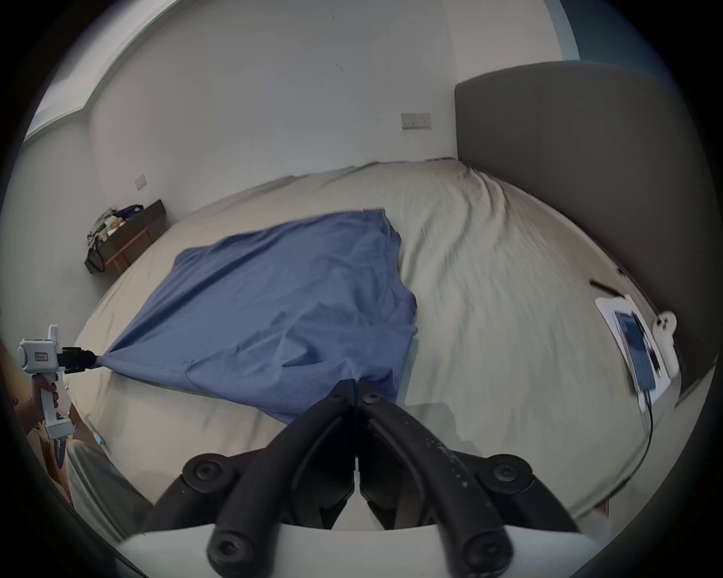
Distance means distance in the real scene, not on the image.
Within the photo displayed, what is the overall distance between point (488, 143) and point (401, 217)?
0.704m

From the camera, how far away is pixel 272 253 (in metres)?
0.388

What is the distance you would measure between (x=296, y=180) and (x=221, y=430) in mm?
1202

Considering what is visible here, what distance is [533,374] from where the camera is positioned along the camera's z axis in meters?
0.175

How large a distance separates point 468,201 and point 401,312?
0.479 meters

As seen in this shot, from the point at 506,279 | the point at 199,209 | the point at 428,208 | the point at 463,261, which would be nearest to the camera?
the point at 506,279

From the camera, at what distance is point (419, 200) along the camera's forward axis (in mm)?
575

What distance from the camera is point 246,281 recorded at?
336 millimetres

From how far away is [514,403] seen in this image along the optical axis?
162 millimetres

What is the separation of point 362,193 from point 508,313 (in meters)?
0.605

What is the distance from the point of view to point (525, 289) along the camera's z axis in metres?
0.265

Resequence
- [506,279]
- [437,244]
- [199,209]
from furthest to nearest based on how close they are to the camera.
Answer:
[199,209]
[437,244]
[506,279]

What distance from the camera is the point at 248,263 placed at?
1.252 feet

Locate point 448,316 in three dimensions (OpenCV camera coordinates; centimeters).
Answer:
(11.2, 3.4, 25.9)

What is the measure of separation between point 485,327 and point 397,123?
125.9cm

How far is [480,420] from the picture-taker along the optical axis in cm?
16.1

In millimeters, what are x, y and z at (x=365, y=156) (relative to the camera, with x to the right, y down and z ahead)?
(20, -803, 1126)

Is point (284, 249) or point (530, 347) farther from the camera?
point (284, 249)

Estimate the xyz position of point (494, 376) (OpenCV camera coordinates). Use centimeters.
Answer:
(14.2, 9.3, 18.9)

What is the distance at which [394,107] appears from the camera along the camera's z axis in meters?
0.918

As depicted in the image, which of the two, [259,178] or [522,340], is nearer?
[522,340]

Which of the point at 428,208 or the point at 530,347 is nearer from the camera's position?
the point at 530,347

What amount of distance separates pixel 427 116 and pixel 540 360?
134.6cm
